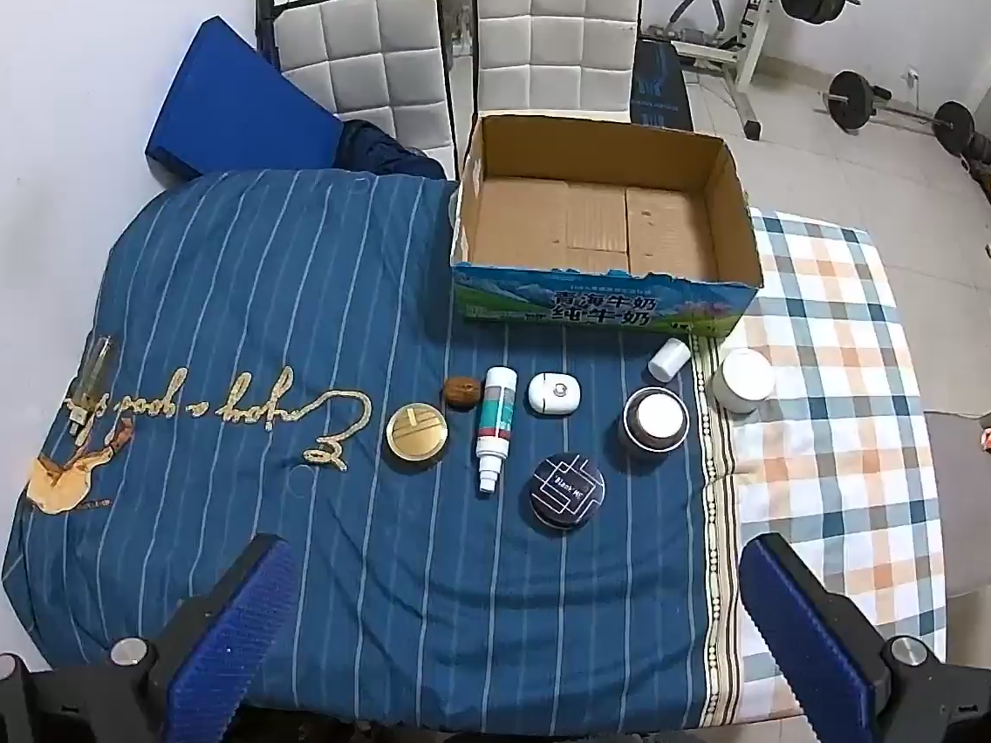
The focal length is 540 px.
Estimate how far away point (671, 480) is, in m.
0.551
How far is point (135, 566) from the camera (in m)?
0.460
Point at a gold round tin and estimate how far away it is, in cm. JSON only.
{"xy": [417, 437], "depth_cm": 54.2}
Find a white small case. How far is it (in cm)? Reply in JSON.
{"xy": [553, 391], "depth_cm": 57.6}
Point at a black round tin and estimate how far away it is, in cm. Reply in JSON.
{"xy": [567, 491], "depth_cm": 51.9}
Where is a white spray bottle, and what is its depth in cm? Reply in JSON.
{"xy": [494, 428], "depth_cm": 54.9}
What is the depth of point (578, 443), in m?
0.569
